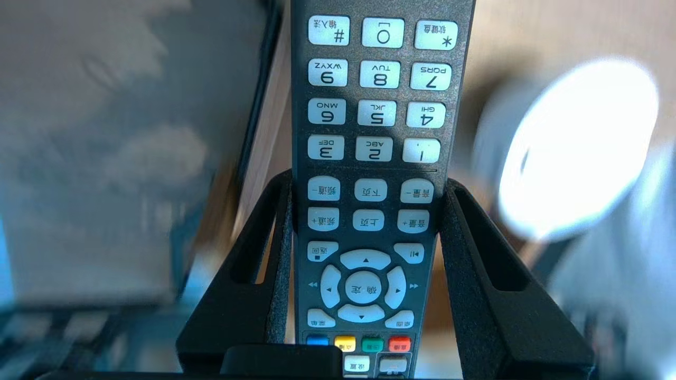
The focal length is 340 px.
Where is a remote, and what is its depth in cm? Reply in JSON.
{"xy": [350, 291], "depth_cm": 12.7}
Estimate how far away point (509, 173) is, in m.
0.169
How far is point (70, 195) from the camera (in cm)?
78.8
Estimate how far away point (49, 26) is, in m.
0.655
